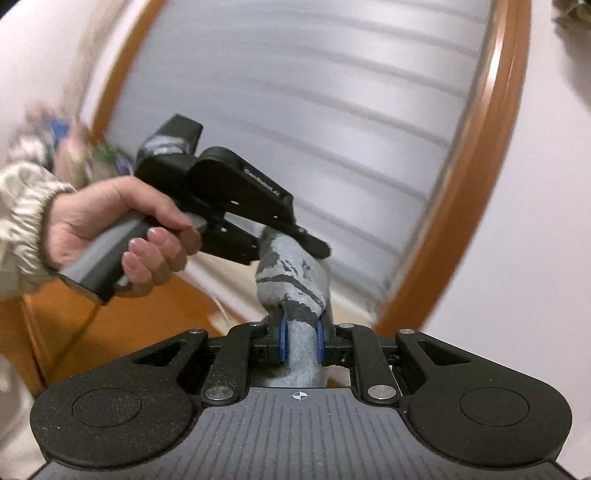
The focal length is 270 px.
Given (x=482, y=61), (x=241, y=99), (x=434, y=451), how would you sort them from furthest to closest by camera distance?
(x=241, y=99) > (x=482, y=61) > (x=434, y=451)

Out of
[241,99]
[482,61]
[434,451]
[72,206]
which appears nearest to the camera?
[434,451]

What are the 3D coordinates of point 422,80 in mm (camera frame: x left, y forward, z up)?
(-229, 424, 325)

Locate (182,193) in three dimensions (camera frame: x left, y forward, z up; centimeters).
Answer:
(8.9, 18.9, 4.2)

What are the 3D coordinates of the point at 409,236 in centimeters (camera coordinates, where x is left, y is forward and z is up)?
(-19.3, 48.0, 2.5)

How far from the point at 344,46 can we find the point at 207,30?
525 mm

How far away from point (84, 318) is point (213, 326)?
0.251 m

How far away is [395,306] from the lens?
0.443 m

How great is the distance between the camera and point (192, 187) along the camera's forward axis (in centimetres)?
18.3

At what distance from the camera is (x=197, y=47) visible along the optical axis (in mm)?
683

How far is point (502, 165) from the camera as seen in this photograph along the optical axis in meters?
0.349

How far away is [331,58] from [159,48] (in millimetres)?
767

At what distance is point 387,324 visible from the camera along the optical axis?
44.9cm

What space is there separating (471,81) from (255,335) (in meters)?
0.556

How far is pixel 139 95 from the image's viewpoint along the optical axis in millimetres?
818

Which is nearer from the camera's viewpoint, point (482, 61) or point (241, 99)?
point (482, 61)

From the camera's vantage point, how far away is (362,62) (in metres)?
0.474

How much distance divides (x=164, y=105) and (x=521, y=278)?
1.072 meters

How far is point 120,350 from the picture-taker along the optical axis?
33.9 cm

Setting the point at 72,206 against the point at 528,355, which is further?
the point at 528,355

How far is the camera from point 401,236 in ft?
1.599

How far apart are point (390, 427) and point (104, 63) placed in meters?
1.547

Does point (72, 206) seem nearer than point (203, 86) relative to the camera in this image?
Yes
